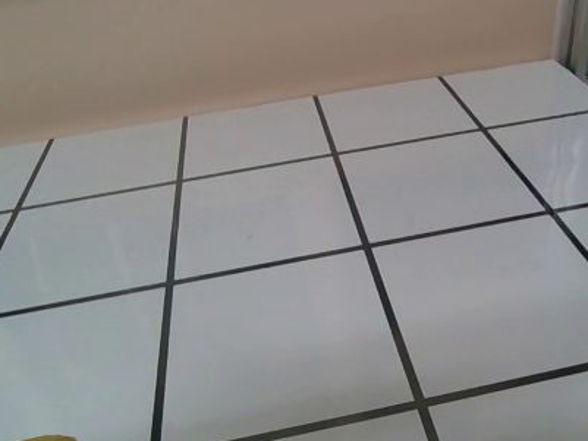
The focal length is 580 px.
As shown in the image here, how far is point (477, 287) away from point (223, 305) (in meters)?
0.117

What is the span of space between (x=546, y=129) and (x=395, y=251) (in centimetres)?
15.6

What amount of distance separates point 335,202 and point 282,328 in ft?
0.327

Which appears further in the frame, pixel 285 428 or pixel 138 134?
pixel 138 134

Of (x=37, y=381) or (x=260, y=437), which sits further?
(x=37, y=381)

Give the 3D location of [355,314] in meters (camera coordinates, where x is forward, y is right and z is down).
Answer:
(0.255, 0.028, 0.042)

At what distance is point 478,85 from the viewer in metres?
0.431

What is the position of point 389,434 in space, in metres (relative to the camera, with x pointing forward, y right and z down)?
(0.202, 0.034, 0.077)

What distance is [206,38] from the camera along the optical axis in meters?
0.455

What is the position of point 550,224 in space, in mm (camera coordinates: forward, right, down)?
(285, 131, 2)

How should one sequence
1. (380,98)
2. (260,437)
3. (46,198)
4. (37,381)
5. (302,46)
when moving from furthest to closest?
(302,46), (380,98), (46,198), (37,381), (260,437)

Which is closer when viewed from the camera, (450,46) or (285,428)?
(285,428)

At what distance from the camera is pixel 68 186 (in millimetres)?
390

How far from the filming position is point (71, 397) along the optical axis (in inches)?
9.50

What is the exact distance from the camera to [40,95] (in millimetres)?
466

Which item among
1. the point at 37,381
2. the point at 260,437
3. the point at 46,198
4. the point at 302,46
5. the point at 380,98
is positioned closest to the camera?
the point at 260,437

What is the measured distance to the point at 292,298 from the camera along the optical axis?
0.270 m

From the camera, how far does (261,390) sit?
228 millimetres

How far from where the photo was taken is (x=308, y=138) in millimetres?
399

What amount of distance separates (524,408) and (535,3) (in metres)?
0.377

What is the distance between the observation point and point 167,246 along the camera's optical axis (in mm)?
319

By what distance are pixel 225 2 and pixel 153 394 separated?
1.022 feet

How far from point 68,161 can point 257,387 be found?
0.257 metres
